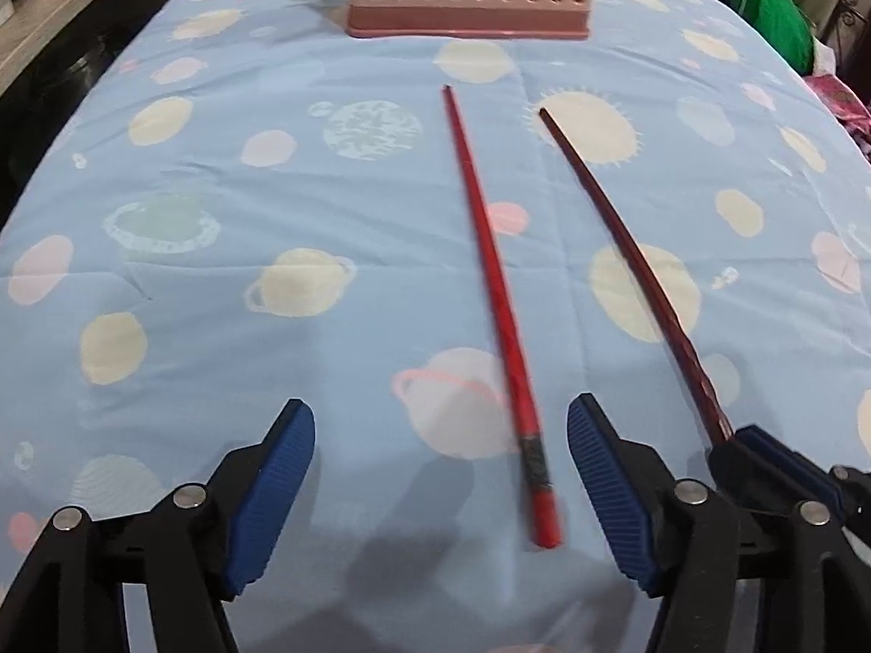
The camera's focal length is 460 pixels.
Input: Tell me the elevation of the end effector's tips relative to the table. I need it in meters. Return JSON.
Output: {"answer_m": 0.028}
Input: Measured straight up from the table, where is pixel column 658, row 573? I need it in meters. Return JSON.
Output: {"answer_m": 0.080}
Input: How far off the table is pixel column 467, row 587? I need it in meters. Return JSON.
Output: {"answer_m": 0.000}
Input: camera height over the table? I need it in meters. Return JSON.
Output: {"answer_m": 0.157}
